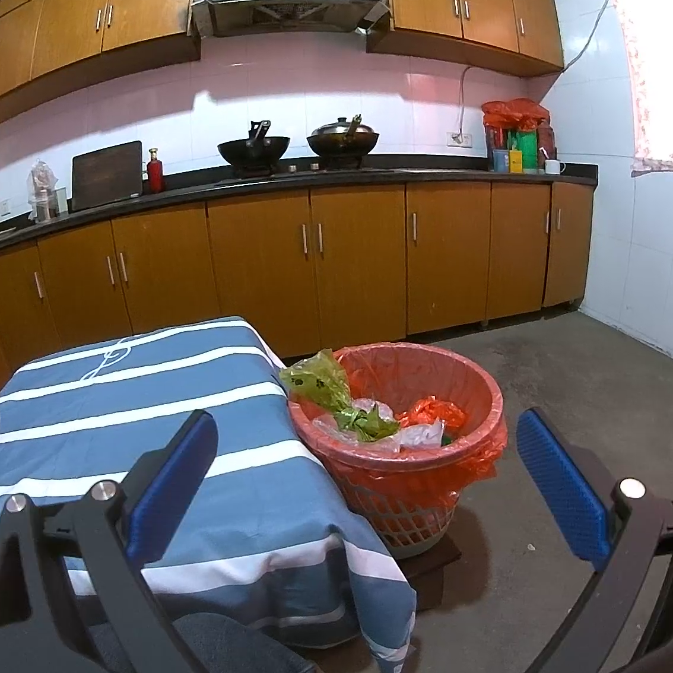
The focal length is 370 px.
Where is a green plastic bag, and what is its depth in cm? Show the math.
Position in the image: (318, 379)
Edges: (300, 360), (375, 440)
Apparent size = √((375 − 300)² + (440 − 360)²) = 110 px
Real size ≈ 13.9 cm
Depth = focal length × real size ÷ apparent size = 370 × 13.9 ÷ 110 = 46.8 cm
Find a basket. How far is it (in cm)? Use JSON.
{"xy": [408, 494], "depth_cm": 35.9}
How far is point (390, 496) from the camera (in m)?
0.369
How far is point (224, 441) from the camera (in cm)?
37.0
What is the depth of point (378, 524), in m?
0.421
